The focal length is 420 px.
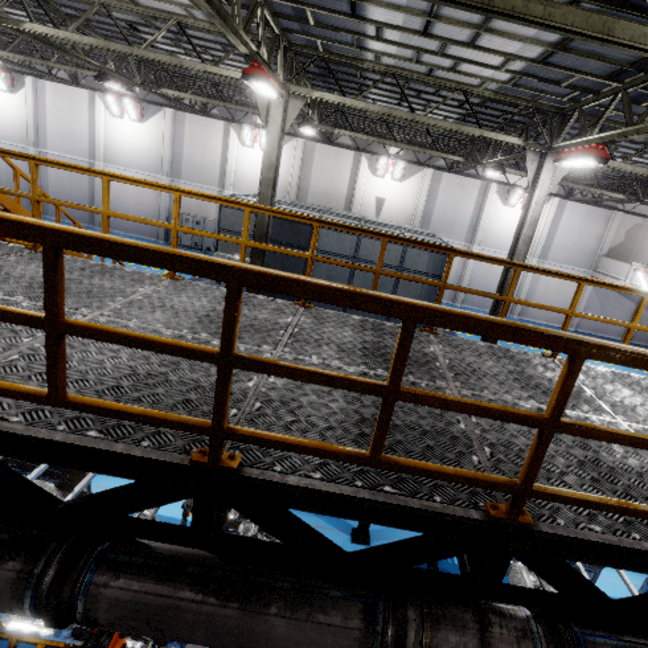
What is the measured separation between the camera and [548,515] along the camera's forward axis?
111 inches

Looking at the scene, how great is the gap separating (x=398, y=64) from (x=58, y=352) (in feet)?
37.2

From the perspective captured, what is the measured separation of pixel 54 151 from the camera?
28.0 metres

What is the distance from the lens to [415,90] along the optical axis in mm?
12961

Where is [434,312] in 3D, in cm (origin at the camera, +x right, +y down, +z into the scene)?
(61, -6, 227)

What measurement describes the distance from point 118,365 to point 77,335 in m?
1.35

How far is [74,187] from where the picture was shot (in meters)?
28.5

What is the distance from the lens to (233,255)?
61.2 ft

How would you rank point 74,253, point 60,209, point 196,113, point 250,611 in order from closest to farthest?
point 250,611, point 60,209, point 74,253, point 196,113

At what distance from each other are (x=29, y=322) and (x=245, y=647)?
7.39ft

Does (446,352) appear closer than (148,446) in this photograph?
No

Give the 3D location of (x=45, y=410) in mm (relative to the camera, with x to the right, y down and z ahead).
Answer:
(-1895, 601, 3077)

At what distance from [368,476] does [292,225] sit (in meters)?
16.3

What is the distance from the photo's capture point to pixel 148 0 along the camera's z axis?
10982 millimetres

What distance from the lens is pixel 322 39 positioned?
408 inches

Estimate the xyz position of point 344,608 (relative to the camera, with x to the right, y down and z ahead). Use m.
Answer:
(0.13, 1.72, 2.50)

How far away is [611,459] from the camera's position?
370 centimetres

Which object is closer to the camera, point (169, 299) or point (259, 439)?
point (259, 439)

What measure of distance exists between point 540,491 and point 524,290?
2751 centimetres

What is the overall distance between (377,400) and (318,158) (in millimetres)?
24837

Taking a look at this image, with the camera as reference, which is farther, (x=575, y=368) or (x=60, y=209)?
(x=60, y=209)

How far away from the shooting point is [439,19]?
757cm

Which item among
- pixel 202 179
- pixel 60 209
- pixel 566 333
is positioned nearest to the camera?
pixel 566 333
